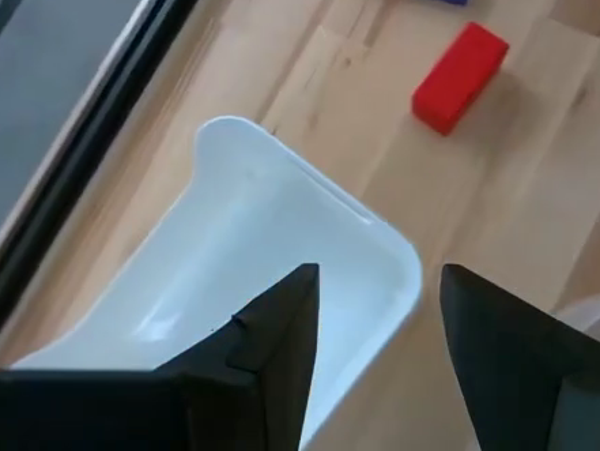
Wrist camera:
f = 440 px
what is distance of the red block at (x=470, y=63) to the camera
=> 10.4 in
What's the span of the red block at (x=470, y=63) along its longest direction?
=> 2.6 in
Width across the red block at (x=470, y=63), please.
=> 1.2 in
